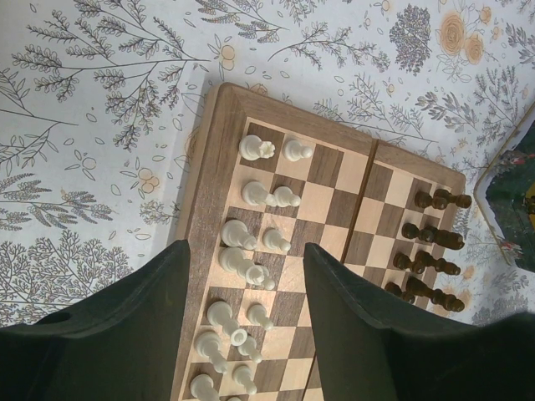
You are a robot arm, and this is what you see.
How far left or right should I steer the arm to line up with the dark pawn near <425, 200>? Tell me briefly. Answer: About 16.7 centimeters to the right.
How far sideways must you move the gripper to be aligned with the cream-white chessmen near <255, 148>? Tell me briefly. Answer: Estimate: 0.3 centimeters to the right.
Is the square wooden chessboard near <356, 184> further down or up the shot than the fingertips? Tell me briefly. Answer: The square wooden chessboard near <356, 184> is further up in the shot.
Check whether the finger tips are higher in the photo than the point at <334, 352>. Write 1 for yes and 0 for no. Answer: 1.
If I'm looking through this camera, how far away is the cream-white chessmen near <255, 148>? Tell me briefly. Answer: That's 24.6 centimeters.
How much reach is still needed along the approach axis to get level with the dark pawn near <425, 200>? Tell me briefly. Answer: Still 14.2 centimeters.
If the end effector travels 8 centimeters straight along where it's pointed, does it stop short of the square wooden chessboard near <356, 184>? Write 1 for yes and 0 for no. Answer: 1
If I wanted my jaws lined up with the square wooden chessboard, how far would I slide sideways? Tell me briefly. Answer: Approximately 9.0 centimeters to the right.
